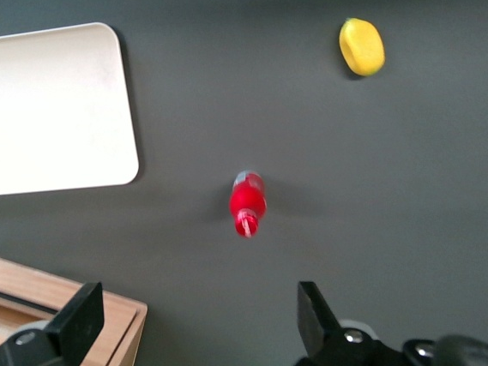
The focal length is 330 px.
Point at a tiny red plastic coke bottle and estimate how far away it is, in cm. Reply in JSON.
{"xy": [246, 203], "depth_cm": 42.8}
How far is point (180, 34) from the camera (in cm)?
51.9
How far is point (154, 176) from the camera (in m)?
0.571
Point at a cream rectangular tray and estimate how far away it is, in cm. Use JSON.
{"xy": [35, 118], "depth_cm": 56.6}
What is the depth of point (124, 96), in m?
0.546
